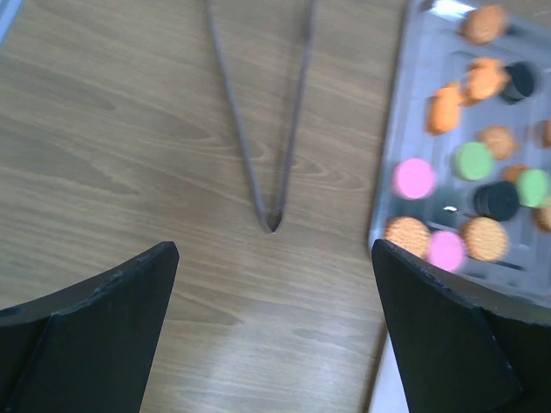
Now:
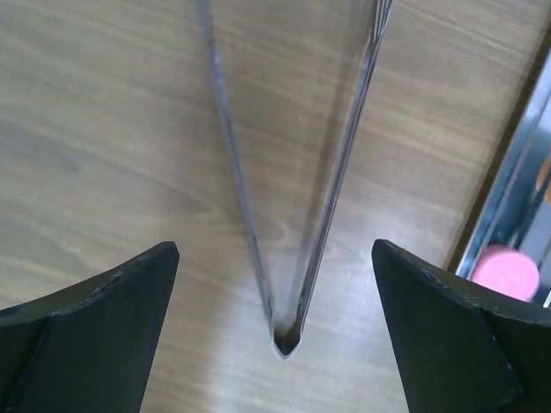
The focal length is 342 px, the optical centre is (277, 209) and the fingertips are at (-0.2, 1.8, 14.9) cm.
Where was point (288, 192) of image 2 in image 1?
[265, 123]
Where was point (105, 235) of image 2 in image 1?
[130, 155]
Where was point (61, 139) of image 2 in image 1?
[103, 88]
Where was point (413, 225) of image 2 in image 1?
[348, 144]
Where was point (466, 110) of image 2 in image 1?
[369, 75]
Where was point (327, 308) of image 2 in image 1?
[299, 206]
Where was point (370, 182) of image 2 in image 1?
[317, 117]
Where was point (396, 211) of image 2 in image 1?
[336, 135]
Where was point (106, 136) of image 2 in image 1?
[137, 86]
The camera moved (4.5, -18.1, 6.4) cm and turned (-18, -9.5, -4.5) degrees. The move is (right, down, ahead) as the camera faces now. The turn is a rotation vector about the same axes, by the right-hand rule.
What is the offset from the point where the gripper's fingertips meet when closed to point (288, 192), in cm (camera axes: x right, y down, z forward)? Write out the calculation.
In image 1: (265, 123)
Lens distortion: small
With the camera's turn undone = (265, 123) rotated by (18, 9.5, 4.5) degrees = (337, -6)
Parallax in y = -6 - 192 = -198 px
Pixels from centre = -6 - 209 = -215 px
Depth = (focal length × move down - pixels from centre × move ahead) / parallax = (342 × (-18.1) - (-215) × 6.4) / (-198) = (-6190.2 - (-1376)) / (-198) = -4814.2 / (-198) = 24.3 cm
Right of the camera = (x - centre x) × depth / focal length = (288 - 277) × 24.3 / 342 = 0.8 cm
Down from the camera = (y - centre y) × depth / focal length = (192 - 209) × 24.3 / 342 = -1.2 cm
Offset = (right, down, depth) - fingertips = (0.8, -1.2, 24.3) - (-0.2, 1.8, 14.9) = (1.0, -3.0, 9.4) cm
If I closed now, would that point be between the fingertips? no
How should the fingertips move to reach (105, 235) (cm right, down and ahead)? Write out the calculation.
In image 1: (130, 155)
Lens distortion: small
With the camera's turn undone = (130, 155) rotated by (18, 9.5, 4.5) degrees = (191, 31)
Parallax in y = 31 - 235 = -204 px
Pixels from centre = 31 - 209 = -178 px
Depth = (focal length × move down - pixels from centre × move ahead) / parallax = (342 × (-18.1) - (-178) × 6.4) / (-204) = (-6190.2 - (-1139.2)) / (-204) = -5051 / (-204) = 24.8 cm
Right of the camera = (x - centre x) × depth / focal length = (105 - 277) × 24.8 / 342 = -12.5 cm
Down from the camera = (y - centre y) × depth / focal length = (235 - 209) × 24.8 / 342 = 1.9 cm
Offset = (right, down, depth) - fingertips = (-12.5, 1.9, 24.8) - (-0.2, 1.8, 14.9) = (-12.3, 0.1, 9.9) cm
If I closed now, would that point be between the fingertips? no
